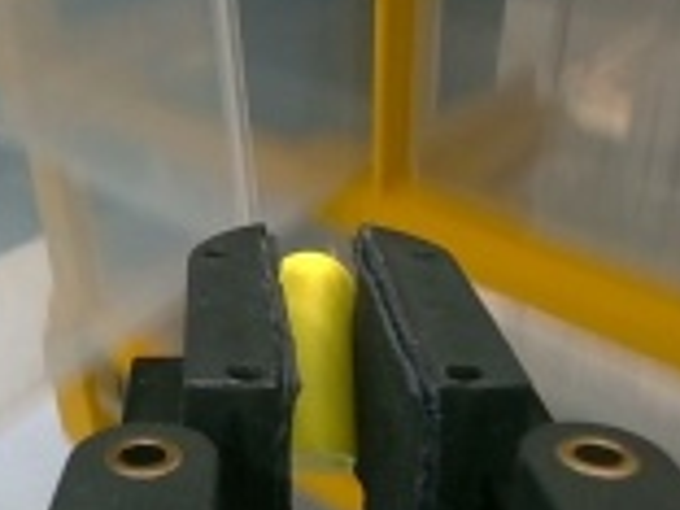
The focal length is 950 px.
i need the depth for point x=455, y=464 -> 7.7 cm
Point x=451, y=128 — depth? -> 19.3 cm
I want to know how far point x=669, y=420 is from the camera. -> 19.1 cm
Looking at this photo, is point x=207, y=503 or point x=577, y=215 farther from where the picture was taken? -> point x=577, y=215
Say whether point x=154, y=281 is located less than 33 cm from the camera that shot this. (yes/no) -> yes
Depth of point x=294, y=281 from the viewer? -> 9.7 cm
